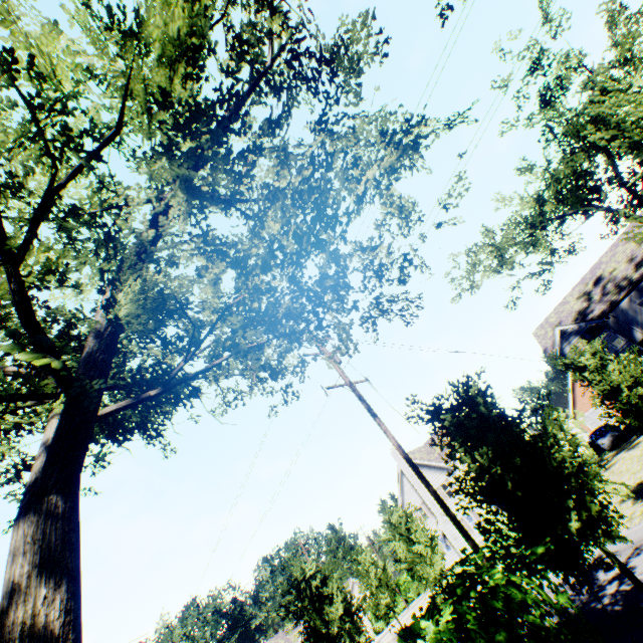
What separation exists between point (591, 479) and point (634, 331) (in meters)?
28.0

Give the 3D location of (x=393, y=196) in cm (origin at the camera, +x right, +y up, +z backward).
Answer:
(222, 386, -993)

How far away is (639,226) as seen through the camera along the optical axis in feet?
17.3

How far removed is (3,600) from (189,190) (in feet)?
11.1

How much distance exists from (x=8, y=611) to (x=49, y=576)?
0.79ft

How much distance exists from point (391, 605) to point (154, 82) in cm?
3215

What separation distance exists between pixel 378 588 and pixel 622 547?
18.2m

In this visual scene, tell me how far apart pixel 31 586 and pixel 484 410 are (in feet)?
26.2

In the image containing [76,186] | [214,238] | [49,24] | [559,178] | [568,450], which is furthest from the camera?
[559,178]

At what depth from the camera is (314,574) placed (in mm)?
14156

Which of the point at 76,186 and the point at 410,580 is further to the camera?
the point at 410,580

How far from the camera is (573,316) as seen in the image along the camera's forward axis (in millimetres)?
30938

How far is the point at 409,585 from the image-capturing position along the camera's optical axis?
51.0 meters

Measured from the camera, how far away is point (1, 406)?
25.2ft

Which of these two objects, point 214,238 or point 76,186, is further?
point 76,186

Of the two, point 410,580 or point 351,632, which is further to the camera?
point 410,580

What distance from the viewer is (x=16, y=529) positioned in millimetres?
2586

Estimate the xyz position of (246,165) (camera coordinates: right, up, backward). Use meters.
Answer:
(-0.59, 1.23, -2.53)

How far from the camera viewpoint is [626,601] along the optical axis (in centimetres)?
916

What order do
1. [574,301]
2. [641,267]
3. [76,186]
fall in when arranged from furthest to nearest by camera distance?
[574,301]
[641,267]
[76,186]

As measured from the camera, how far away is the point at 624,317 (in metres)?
26.5

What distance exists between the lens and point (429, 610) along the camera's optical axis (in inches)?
196

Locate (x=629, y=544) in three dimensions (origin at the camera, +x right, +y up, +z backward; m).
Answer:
(11.73, -8.47, -12.24)
